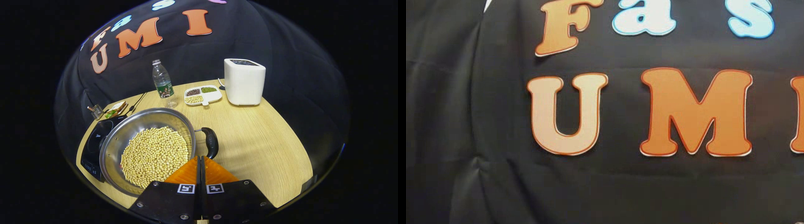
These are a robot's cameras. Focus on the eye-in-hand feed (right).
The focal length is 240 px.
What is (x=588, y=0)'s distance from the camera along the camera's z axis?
930mm

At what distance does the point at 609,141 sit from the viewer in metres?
0.764

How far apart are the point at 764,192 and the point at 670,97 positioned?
1.513ft

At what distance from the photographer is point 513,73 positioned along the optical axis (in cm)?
93.6

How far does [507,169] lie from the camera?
0.867m

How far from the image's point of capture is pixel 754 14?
67.7 centimetres

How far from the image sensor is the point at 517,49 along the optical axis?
966 millimetres

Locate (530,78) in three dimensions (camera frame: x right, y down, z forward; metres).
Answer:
(-0.298, -0.151, 0.899)

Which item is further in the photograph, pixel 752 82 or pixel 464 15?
pixel 464 15

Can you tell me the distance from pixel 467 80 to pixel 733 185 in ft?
3.615

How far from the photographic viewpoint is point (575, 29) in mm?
897

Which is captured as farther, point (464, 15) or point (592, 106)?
point (464, 15)

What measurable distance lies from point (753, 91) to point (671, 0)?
1.658ft

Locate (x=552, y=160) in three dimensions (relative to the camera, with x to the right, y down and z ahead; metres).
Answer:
(-0.195, 0.194, 0.823)

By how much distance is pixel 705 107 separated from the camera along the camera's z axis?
0.672 m

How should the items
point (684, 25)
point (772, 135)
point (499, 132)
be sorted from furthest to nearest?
point (499, 132)
point (684, 25)
point (772, 135)

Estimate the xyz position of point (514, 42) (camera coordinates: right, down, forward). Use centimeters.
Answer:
(-42.3, -35.9, 98.2)

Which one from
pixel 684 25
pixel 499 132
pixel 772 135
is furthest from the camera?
pixel 499 132

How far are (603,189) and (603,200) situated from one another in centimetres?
4.7

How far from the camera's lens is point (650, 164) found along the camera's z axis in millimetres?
715

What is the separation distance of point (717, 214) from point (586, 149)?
0.500 m

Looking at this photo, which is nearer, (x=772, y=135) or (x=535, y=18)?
(x=772, y=135)

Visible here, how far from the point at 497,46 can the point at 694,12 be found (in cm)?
85.1
